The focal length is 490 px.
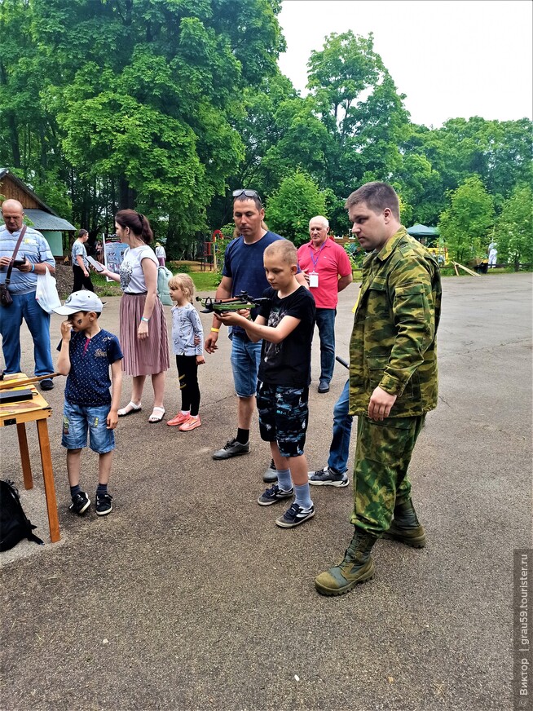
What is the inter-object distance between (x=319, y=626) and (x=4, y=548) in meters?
1.86

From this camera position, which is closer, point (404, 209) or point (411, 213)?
point (404, 209)

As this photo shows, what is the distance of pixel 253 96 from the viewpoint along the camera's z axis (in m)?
32.2

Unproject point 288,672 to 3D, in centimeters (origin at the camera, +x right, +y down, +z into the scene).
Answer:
(10, 136, 210)

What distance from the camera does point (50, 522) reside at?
2953mm

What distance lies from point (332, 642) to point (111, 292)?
15.5 m

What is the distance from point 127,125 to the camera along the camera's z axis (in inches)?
701

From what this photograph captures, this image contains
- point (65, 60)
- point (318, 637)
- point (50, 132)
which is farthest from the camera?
point (50, 132)

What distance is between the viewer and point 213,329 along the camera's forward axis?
392 cm

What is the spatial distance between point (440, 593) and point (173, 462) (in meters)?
2.30

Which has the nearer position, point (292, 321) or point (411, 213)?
point (292, 321)

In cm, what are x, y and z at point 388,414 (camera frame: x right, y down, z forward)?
(60, 29, 240)

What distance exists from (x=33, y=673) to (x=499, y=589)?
2.31 metres

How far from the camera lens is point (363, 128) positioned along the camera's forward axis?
34.1m

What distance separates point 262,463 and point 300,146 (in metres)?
31.4

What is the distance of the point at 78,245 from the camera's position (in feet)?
42.5

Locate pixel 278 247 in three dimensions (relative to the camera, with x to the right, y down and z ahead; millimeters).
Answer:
(69, -630, 2861)

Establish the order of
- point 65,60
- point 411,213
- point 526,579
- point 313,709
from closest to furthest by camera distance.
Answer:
point 313,709 → point 526,579 → point 65,60 → point 411,213

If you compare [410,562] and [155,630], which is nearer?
[155,630]

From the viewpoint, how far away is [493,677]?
209 cm

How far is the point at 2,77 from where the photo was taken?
28.5 metres

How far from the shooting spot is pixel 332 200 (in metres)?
30.5

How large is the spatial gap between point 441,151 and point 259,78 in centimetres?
2800
